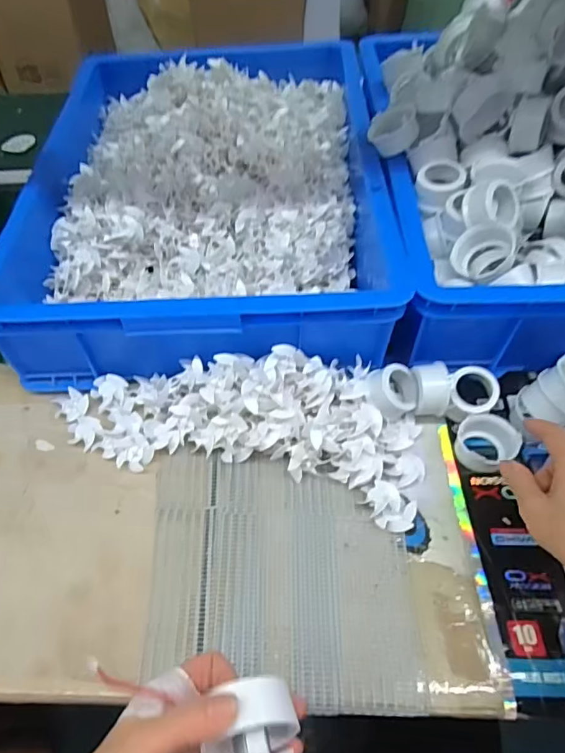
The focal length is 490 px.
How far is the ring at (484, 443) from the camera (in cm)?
46.7
